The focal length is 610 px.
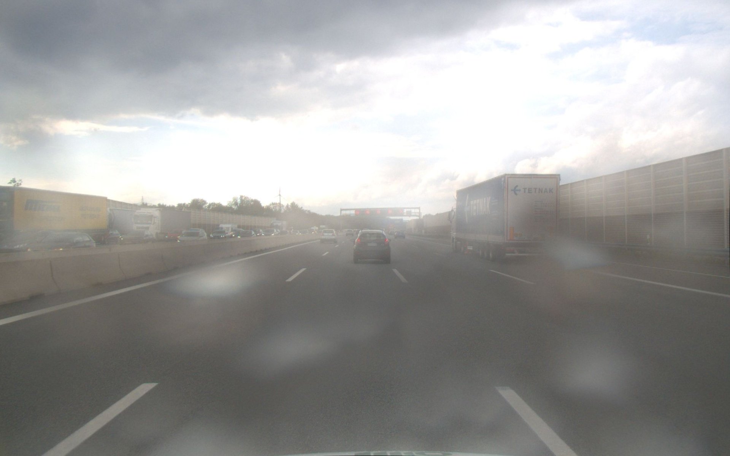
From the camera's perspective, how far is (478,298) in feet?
45.0

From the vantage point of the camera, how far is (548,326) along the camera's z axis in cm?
980

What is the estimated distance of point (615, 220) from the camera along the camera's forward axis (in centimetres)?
4593

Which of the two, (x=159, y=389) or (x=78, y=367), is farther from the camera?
(x=78, y=367)

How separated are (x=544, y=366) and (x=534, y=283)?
11.2 m

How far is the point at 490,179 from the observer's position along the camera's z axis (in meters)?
31.4

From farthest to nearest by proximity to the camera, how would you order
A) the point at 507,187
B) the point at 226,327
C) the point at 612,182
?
the point at 612,182, the point at 507,187, the point at 226,327

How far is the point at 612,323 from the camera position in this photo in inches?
401

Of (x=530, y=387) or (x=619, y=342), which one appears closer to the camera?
(x=530, y=387)

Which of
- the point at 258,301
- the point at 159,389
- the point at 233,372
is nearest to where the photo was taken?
the point at 159,389

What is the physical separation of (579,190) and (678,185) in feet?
55.9

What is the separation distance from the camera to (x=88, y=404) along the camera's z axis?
5.39 meters

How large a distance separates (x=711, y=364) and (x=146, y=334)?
24.3 feet

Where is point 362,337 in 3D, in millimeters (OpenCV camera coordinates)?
(-121, 1522, 8667)

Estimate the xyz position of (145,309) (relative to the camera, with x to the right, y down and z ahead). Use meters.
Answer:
(-4.31, 1.54, 11.71)

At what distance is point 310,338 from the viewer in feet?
28.6

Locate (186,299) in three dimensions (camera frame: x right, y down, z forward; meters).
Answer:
(-3.96, 1.54, 13.19)

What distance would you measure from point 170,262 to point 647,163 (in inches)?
1256

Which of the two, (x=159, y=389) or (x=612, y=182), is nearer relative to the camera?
(x=159, y=389)

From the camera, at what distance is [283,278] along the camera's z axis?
1901 centimetres

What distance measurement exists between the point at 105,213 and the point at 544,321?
1849 inches

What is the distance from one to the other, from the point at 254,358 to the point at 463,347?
272cm

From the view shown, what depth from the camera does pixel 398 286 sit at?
16498 millimetres
